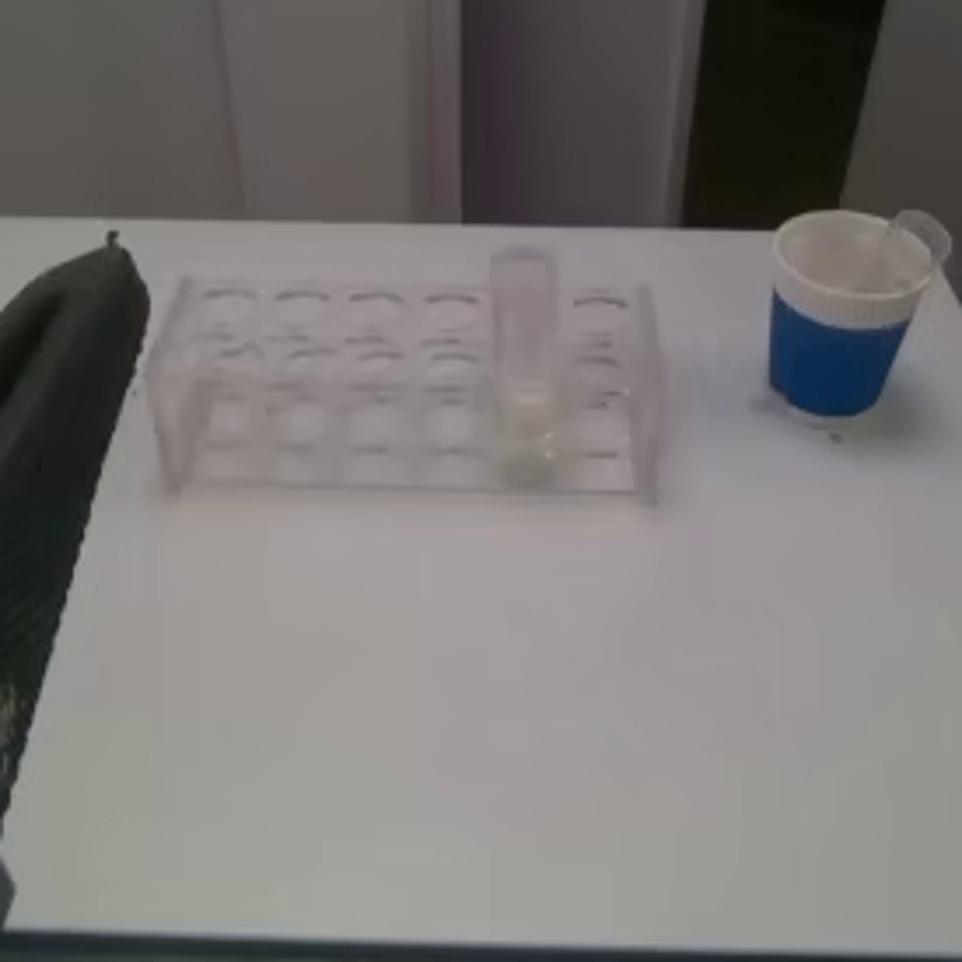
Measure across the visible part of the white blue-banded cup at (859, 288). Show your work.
Actual span ≈ 10.1 cm
Edges: (854, 415), (863, 216)
Span in pixels = √((863 − 854)² + (415 − 216)²) = 199 px
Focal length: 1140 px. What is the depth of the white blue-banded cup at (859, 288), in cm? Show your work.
Depth = focal length × actual span ÷ span in pixels = 1140 × 10.1 ÷ 199 = 57.9 cm
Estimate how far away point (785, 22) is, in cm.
267.6
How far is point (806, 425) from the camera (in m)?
0.59
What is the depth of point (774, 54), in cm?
254.9
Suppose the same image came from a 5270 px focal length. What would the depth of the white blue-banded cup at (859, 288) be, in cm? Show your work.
Depth = focal length × actual span ÷ span in pixels = 5270 × 10.1 ÷ 199 = 267.5 cm
